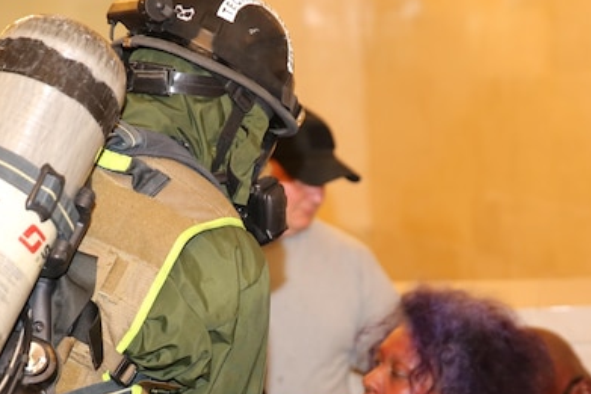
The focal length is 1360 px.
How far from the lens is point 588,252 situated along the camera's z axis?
23.0 feet

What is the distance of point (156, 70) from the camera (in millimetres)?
2458

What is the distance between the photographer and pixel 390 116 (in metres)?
9.14

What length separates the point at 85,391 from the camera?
214 centimetres

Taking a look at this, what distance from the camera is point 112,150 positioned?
7.57 feet

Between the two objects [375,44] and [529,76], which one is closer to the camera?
[529,76]

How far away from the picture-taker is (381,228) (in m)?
9.42

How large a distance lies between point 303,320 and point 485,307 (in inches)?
46.2

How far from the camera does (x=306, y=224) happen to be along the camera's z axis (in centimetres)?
431

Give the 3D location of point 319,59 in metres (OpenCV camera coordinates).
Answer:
(0.16, -0.94, 9.44)

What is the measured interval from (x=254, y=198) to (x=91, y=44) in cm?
58

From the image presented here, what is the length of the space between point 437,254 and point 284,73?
630 cm

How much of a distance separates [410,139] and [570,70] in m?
1.92

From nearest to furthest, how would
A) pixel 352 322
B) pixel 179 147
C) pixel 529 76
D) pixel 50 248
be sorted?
pixel 50 248 → pixel 179 147 → pixel 352 322 → pixel 529 76

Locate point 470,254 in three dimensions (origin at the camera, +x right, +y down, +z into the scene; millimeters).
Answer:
(1058, 348, 8257)

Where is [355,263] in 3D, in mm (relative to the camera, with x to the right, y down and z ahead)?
(190, 209, 4290)

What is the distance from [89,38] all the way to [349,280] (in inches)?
90.5

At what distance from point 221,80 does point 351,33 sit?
7.10 metres

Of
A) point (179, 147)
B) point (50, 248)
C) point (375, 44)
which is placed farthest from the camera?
point (375, 44)

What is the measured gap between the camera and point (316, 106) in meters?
9.43

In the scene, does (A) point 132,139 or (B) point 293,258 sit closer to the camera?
(A) point 132,139

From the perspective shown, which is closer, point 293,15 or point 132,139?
point 132,139

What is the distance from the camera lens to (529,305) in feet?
13.0
